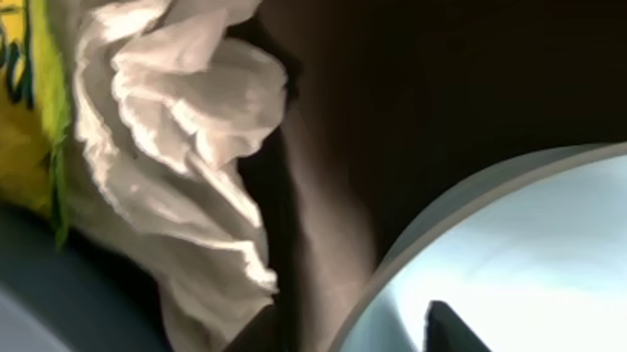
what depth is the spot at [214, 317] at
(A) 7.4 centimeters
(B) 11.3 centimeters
B

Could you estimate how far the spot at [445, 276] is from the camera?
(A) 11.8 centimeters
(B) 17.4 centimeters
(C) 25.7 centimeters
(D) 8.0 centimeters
A

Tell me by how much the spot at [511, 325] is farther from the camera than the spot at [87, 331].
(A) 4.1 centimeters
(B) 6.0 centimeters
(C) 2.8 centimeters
C

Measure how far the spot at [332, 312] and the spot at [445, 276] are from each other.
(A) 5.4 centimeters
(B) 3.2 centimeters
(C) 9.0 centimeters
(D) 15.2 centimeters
B

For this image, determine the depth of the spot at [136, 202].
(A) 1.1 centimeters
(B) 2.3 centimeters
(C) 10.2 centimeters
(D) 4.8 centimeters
C

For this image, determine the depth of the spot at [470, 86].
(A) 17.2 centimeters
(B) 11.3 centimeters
B

